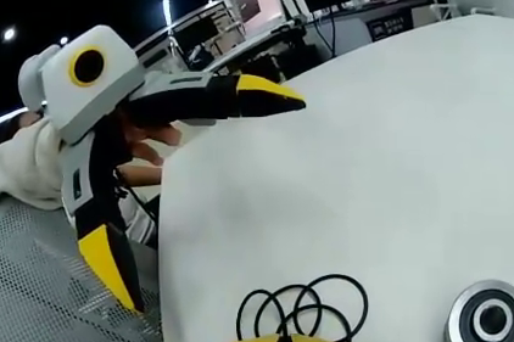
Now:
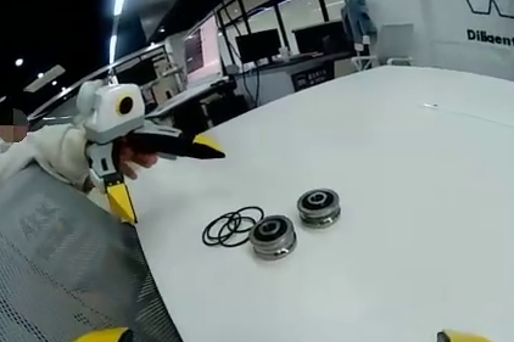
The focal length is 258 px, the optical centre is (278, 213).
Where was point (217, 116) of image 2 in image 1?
[290, 68]
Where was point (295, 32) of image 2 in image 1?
out of view
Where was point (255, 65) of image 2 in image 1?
[324, 12]
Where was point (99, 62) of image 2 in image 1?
[152, 25]
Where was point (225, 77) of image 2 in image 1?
[289, 21]
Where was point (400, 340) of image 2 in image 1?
out of view
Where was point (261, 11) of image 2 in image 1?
out of view
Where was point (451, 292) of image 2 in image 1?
out of view
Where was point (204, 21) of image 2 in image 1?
out of view
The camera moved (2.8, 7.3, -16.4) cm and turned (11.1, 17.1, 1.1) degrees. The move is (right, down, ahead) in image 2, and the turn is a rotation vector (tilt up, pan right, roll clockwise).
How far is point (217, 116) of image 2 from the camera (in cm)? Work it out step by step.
Match in image 1: (290, 68)
Lens distortion: too large to triangulate
Depth ≈ 270.1 cm
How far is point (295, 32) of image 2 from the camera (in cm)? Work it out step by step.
Match in image 1: out of view, so can't triangulate
Depth ≈ 302.0 cm
